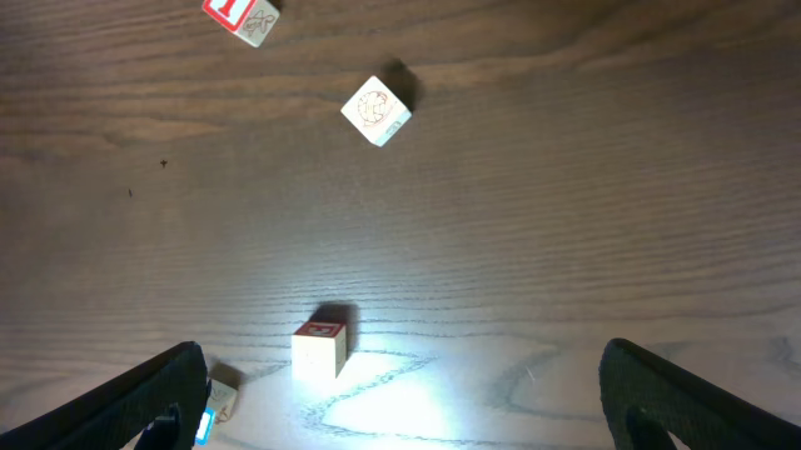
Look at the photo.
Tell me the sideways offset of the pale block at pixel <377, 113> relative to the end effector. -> 13 mm to the left.
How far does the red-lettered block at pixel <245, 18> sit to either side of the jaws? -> Roughly 98 mm to the left.
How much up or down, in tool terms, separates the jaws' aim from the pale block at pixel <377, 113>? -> About 30 mm up.
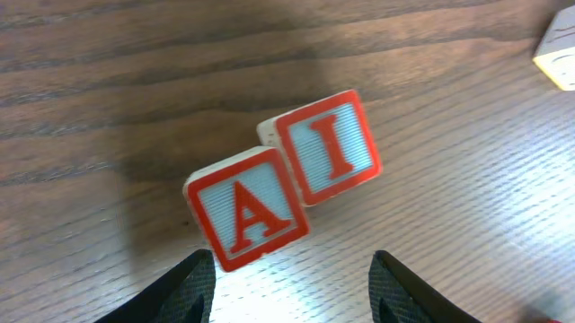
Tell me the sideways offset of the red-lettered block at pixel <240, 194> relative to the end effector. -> 13 mm to the left.
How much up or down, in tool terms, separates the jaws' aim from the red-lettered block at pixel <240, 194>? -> About 26 mm up.
